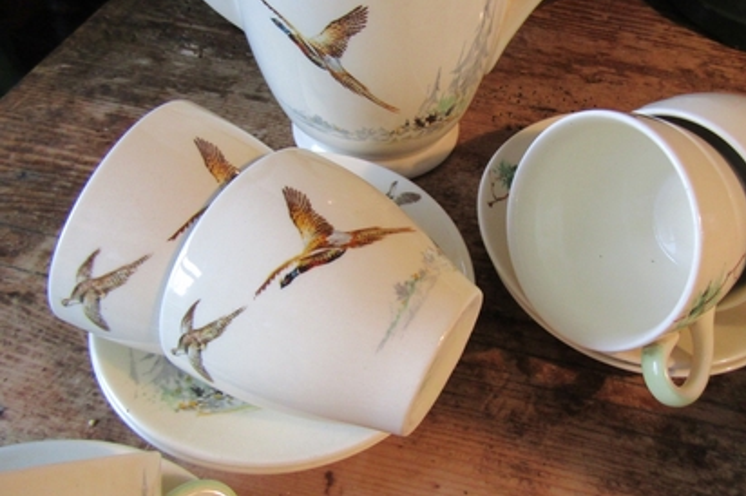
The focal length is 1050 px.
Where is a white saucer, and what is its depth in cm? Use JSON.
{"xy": [234, 420], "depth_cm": 33.9}
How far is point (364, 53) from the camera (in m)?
0.354
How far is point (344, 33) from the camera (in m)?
0.347
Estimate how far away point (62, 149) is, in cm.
43.6
